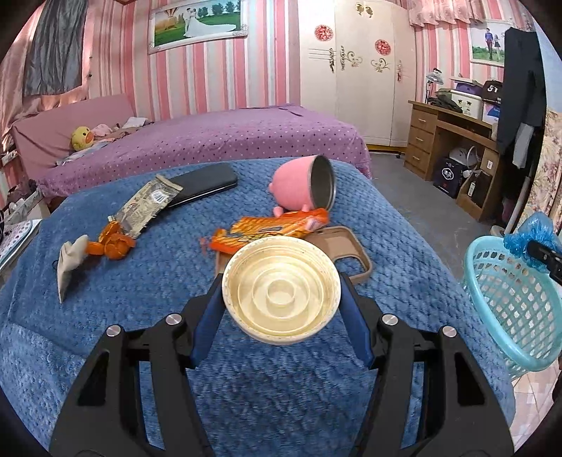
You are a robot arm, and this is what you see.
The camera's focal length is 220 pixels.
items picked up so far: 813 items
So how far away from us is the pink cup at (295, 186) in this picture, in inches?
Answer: 10.2
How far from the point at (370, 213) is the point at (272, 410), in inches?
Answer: 10.0
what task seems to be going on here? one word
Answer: tidying
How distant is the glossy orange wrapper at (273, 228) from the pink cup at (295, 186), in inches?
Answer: 2.7
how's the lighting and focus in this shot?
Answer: bright and mostly sharp
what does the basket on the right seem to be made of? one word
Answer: plastic
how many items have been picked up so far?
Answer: 813 items
